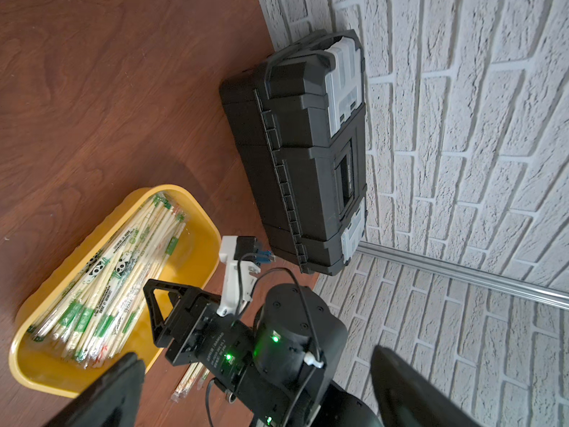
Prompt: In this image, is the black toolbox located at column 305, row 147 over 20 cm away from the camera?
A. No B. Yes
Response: B

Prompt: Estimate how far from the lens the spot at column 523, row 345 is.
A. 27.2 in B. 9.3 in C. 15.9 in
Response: A

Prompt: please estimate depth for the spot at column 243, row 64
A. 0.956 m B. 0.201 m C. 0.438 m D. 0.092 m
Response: C

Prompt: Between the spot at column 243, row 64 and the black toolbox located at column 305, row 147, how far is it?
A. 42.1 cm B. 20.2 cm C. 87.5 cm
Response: B

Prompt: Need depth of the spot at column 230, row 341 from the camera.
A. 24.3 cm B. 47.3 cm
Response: A

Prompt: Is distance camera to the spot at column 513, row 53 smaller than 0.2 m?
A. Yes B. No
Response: B

